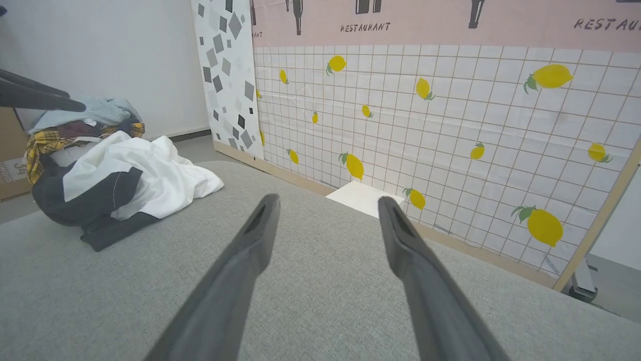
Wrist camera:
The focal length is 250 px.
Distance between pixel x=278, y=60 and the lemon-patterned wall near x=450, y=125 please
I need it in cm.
72.0

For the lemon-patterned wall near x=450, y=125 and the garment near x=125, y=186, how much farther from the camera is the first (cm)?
37.3

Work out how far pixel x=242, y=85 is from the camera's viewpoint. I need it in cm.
121.7

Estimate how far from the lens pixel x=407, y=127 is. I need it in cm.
75.8

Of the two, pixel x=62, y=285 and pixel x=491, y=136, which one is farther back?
pixel x=491, y=136

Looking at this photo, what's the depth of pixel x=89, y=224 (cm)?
29.9

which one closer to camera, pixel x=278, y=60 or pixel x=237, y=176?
pixel x=237, y=176

